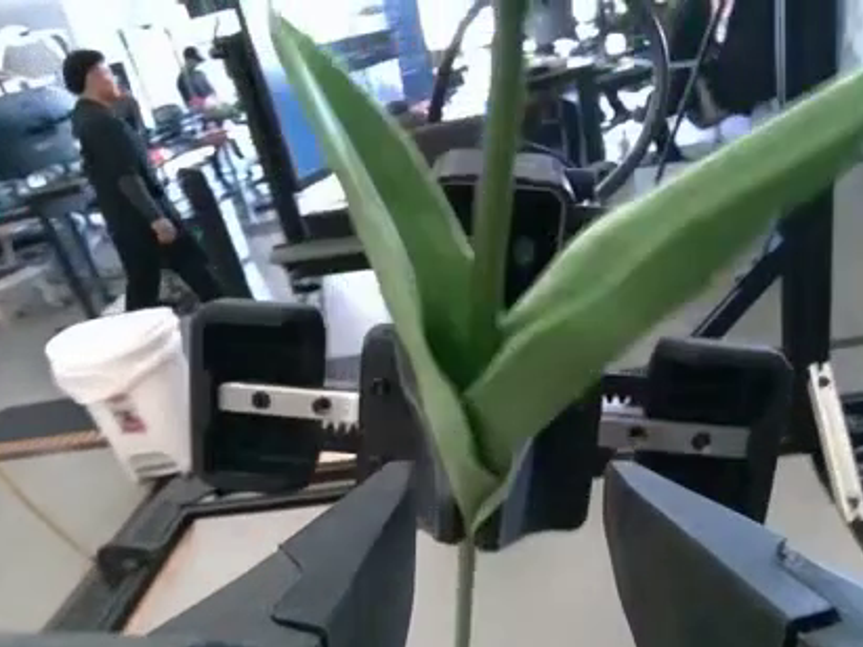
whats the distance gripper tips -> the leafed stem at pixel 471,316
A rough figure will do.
3 centimeters.

